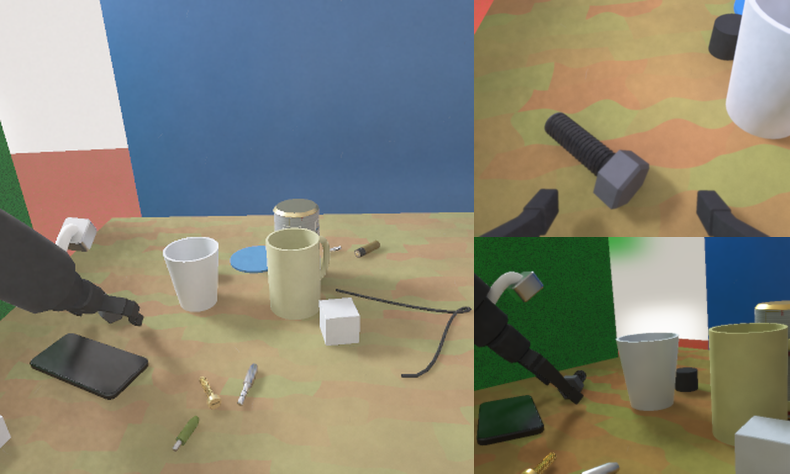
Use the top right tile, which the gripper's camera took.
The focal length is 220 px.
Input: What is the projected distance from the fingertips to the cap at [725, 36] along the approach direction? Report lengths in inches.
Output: Roughly 3.1 in.
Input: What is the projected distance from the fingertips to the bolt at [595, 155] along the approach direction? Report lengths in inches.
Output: Roughly 0.5 in.
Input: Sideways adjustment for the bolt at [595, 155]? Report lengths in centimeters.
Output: 2.1 cm to the left, approximately.
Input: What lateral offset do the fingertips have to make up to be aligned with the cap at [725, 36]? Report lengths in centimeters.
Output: About 8.5 cm to the right, I think.
